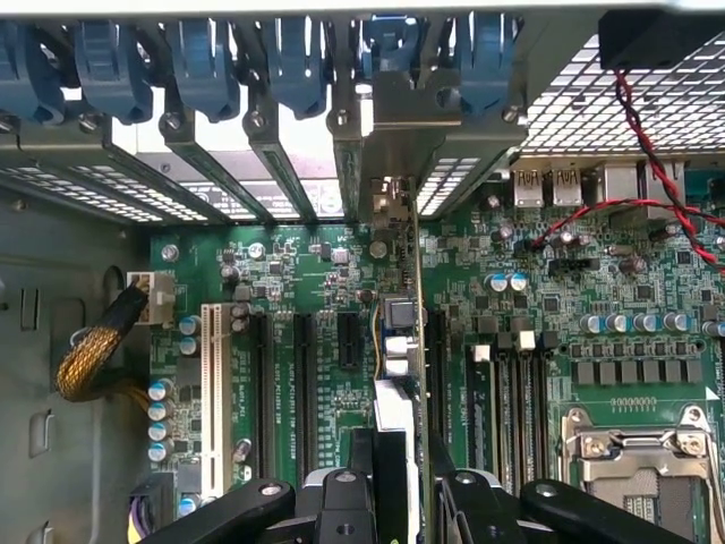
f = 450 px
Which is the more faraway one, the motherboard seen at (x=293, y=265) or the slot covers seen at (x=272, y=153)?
the motherboard

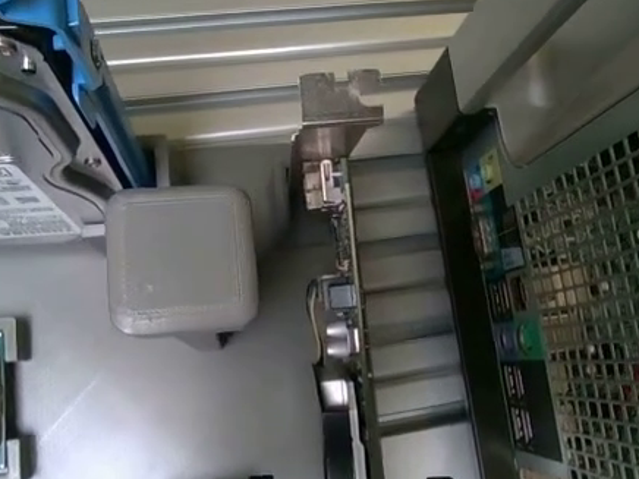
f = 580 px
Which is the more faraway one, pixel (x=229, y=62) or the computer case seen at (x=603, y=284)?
pixel (x=229, y=62)

